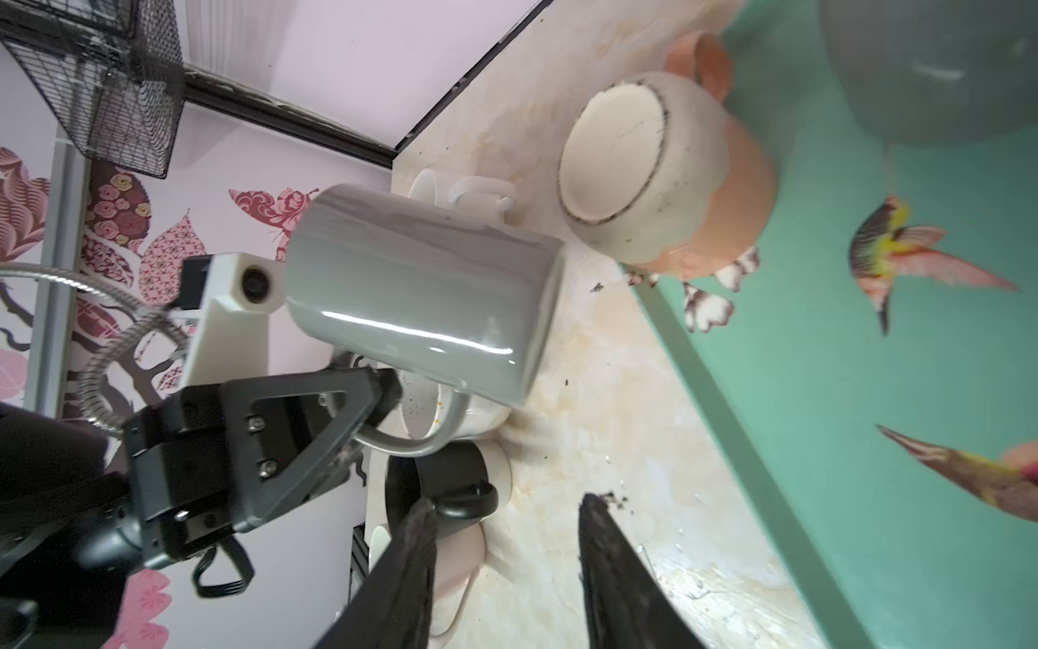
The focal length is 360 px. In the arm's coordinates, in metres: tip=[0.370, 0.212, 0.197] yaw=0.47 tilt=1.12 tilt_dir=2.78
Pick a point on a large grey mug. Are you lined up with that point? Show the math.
Large grey mug: pixel (416, 285)
Spot straight below the gripper: (764, 460)
Gap right in the image ≈ -0.039 m
Gap up in the image ≈ 0.067 m
Image right, in the arm's axes = (cos(yaw), sin(yaw)) = (cos(0.47), sin(0.47)) = (0.892, 0.453)
Image up, in the arm's axes = (-sin(yaw), cos(yaw)) = (-0.453, 0.892)
Move = gap right × image right + gap up × image up = -0.039 × (0.892, 0.453) + 0.067 × (-0.453, 0.892) = (-0.065, 0.042) m
Goal = tip + move = (0.370, 0.212) + (-0.065, 0.042) = (0.305, 0.254) m
Length of the move = √((-0.065)² + 0.042²) = 0.077 m
Lined up (within 0.02 m)? 0.077 ≥ 0.02, so no
